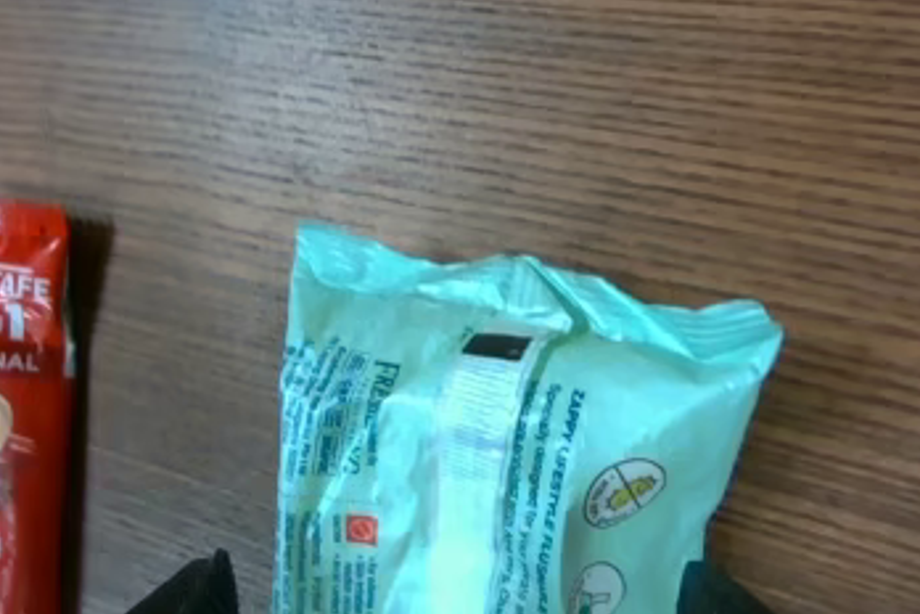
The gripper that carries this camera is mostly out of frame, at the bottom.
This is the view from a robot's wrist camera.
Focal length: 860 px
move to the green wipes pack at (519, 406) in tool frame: right by 0.009 m, then up by 0.006 m, then forward by 0.030 m
